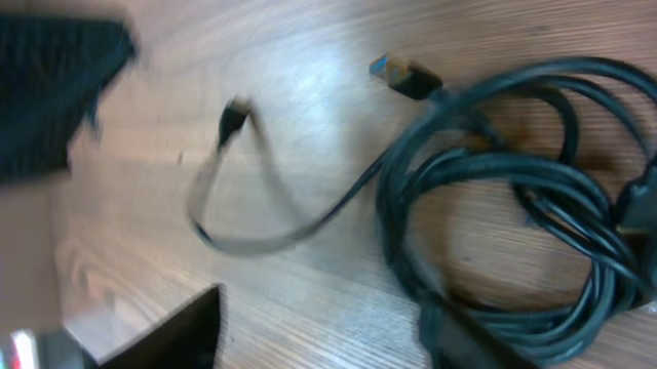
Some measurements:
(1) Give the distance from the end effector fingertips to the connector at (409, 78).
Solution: About 6.1 inches.
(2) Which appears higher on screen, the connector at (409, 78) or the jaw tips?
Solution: The connector at (409, 78).
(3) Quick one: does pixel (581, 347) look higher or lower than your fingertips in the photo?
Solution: Lower.
